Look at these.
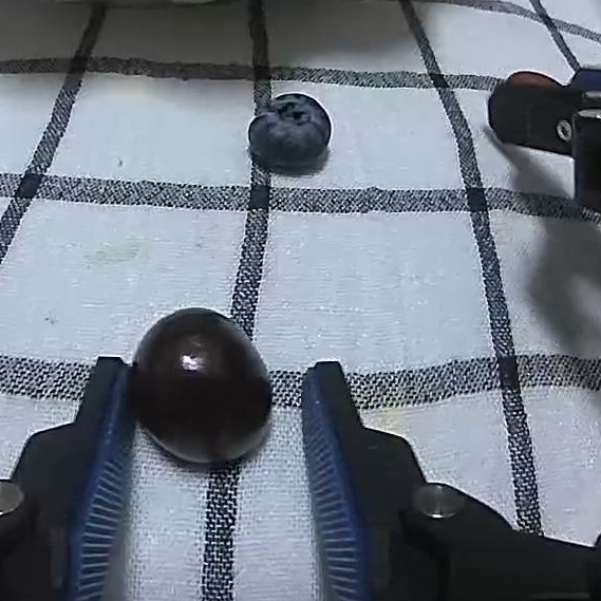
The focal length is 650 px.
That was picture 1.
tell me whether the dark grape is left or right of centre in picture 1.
left
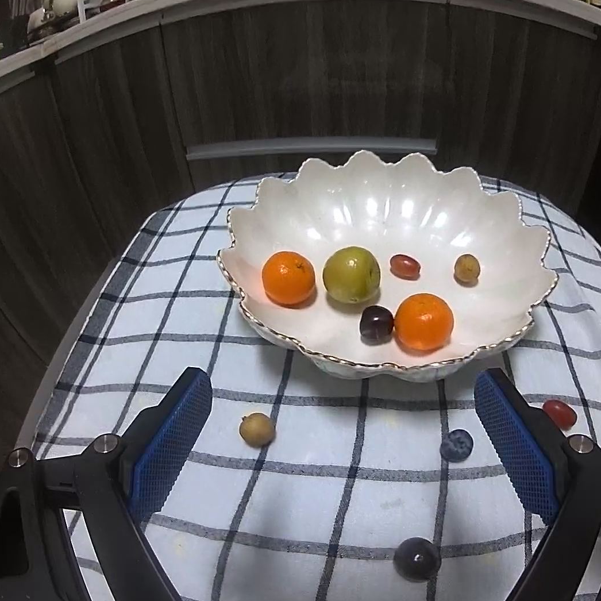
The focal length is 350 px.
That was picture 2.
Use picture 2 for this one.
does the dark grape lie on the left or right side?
right
